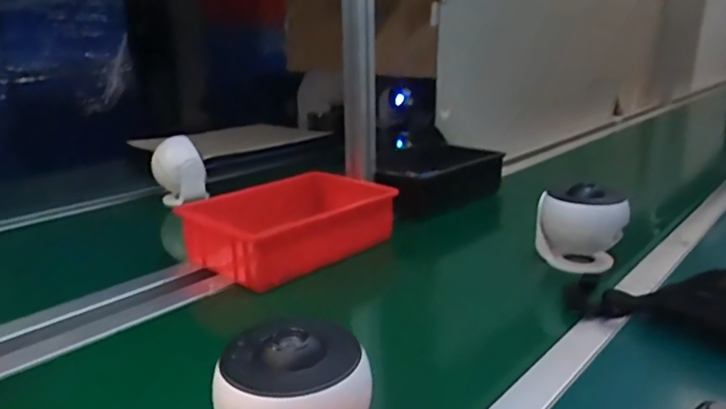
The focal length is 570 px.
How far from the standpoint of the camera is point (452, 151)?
3.927 feet

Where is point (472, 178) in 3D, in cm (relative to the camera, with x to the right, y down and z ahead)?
(19.9, -4.7, 102.9)

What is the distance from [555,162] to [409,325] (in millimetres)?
515

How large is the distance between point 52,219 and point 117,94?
166.7 cm

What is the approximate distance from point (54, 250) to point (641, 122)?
139.8 centimetres

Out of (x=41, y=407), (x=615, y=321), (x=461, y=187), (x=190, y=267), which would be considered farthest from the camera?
(x=461, y=187)

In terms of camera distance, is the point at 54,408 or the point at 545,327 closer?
the point at 54,408

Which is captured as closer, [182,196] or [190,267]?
[190,267]

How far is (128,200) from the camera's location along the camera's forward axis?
1.189m

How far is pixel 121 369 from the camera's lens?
75.0cm

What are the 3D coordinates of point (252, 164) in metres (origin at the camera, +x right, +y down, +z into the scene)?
(-0.282, -0.101, 1.448)

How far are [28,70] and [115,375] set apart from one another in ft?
6.951

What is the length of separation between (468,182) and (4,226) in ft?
3.091

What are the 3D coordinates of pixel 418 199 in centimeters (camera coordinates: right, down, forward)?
(9.9, -1.0, 100.5)

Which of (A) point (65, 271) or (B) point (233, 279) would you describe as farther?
(A) point (65, 271)

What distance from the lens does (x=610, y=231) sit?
72.0 centimetres

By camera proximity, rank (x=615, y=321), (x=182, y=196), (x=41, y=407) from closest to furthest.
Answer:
1. (x=615, y=321)
2. (x=41, y=407)
3. (x=182, y=196)

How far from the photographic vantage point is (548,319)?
102.4cm

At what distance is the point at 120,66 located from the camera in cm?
268.5

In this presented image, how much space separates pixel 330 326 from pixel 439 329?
689mm

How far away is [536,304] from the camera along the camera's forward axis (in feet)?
3.285

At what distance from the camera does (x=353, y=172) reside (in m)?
1.059

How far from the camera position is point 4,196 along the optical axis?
2042 mm
